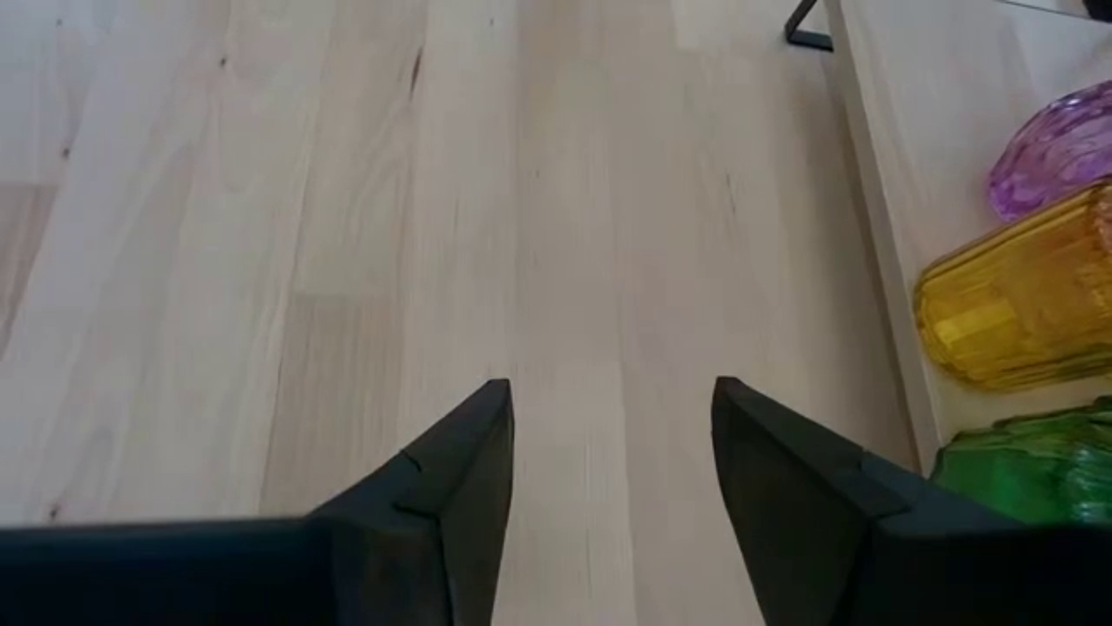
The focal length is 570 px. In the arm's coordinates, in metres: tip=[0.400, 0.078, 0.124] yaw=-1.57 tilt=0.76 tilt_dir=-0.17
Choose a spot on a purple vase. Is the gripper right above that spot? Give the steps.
Purple vase: pixel (1055, 157)
Spot straight below the gripper: (532, 479)
Offset right in the image ≈ 0.209 m
Offset up in the image ≈ 0.127 m
Image right, in the arm's axes = (cos(yaw), sin(yaw)) = (cos(-1.57), sin(-1.57)) = (0.001, -1.000)
Image up, in the arm's axes = (-sin(yaw), cos(yaw)) = (1.000, 0.001)
Move = offset right × image right + offset up × image up = 0.209 × (0.001, -1.000) + 0.127 × (1.000, 0.001) = (0.127, -0.209) m
Target = tip + move = (0.400, 0.078) + (0.127, -0.209) = (0.527, -0.131) m
Length of the move = √(0.127² + (-0.209)²) = 0.245 m
Lined up (within 0.02 m)? 0.245 ≥ 0.02, so no
